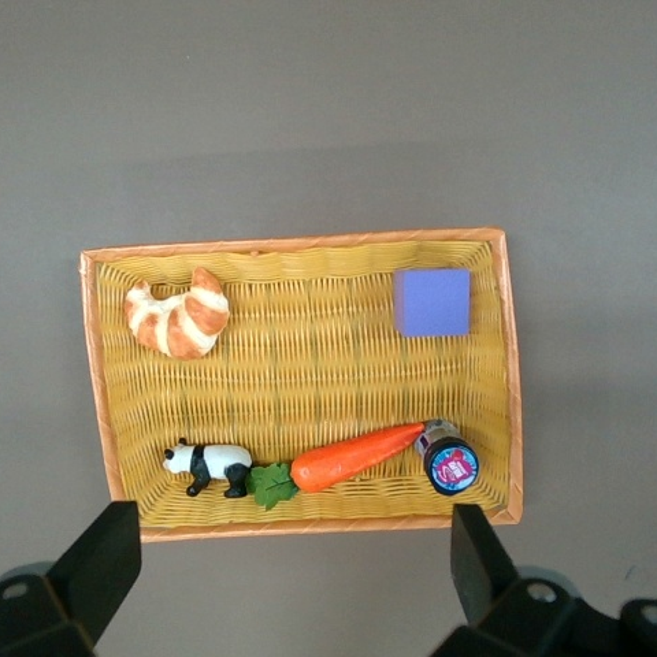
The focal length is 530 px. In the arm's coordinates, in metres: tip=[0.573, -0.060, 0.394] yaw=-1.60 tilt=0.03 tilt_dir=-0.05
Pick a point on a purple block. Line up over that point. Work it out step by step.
Purple block: at (431, 297)
Where the gripper would land: (319, 372)
Error right in the picture ≈ 0.106 m
Error up in the picture ≈ 0.075 m
Picture right, in the arm's axes = (cos(yaw), sin(yaw)) = (cos(-1.60), sin(-1.60)) = (-0.029, -1.000)
Picture up, in the arm's axes = (-sin(yaw), cos(yaw)) = (1.000, -0.029)
Move = error right · picture right + error up · picture up = 0.106 · (-0.029, -1.000) + 0.075 · (1.000, -0.029) = (0.072, -0.108) m
Goal = tip + move = (0.573, -0.060) + (0.072, -0.108) = (0.645, -0.168) m
Distance to move = √(0.072² + (-0.108)²) = 0.130 m
Lined up before moving (within 0.02 m)? 0.130 ≥ 0.02, so no
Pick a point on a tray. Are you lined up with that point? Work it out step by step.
Tray: at (311, 368)
Where the gripper would land: (319, 372)
Error right in the picture ≈ -0.008 m
Error up in the picture ≈ 0.004 m
Picture right, in the arm's axes = (cos(yaw), sin(yaw)) = (cos(-1.60), sin(-1.60)) = (-0.029, -1.000)
Picture up, in the arm's axes = (-sin(yaw), cos(yaw)) = (1.000, -0.029)
Move = error right · picture right + error up · picture up = -0.008 · (-0.029, -1.000) + 0.004 · (1.000, -0.029) = (0.004, 0.008) m
Goal = tip + move = (0.573, -0.060) + (0.004, 0.008) = (0.577, -0.052) m
Distance to move = √(0.004² + 0.008²) = 0.009 m
Lined up (within 0.02 m)? 0.009 < 0.02, so yes
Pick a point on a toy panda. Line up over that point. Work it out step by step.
Toy panda: at (207, 461)
Where the gripper would land: (319, 372)
Error right in the picture ≈ -0.115 m
Error up in the picture ≈ -0.085 m
Picture right, in the arm's axes = (cos(yaw), sin(yaw)) = (cos(-1.60), sin(-1.60)) = (-0.029, -1.000)
Picture up, in the arm's axes = (-sin(yaw), cos(yaw)) = (1.000, -0.029)
Move = error right · picture right + error up · picture up = -0.115 · (-0.029, -1.000) + (-0.085) · (1.000, -0.029) = (-0.082, 0.117) m
Goal = tip + move = (0.573, -0.060) + (-0.082, 0.117) = (0.491, 0.057) m
Distance to move = √((-0.082)² + 0.117²) = 0.143 m
Lined up before moving (within 0.02 m)? 0.143 ≥ 0.02, so no
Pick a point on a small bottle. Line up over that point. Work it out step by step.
Small bottle: at (451, 459)
Where the gripper would land: (319, 372)
Error right in the picture ≈ 0.118 m
Error up in the picture ≈ -0.071 m
Picture right, in the arm's axes = (cos(yaw), sin(yaw)) = (cos(-1.60), sin(-1.60)) = (-0.029, -1.000)
Picture up, in the arm's axes = (-sin(yaw), cos(yaw)) = (1.000, -0.029)
Move = error right · picture right + error up · picture up = 0.118 · (-0.029, -1.000) + (-0.071) · (1.000, -0.029) = (-0.074, -0.116) m
Goal = tip + move = (0.573, -0.060) + (-0.074, -0.116) = (0.499, -0.176) m
Distance to move = √((-0.074)² + (-0.116)²) = 0.138 m
Lined up before moving (within 0.02 m)? 0.138 ≥ 0.02, so no
